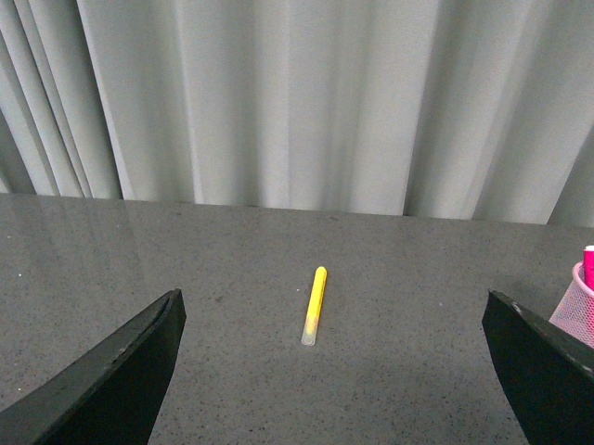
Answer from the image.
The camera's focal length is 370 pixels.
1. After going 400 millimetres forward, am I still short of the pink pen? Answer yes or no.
no
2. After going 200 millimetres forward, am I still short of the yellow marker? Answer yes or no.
yes
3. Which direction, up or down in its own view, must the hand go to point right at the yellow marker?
down
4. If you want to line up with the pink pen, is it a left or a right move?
right
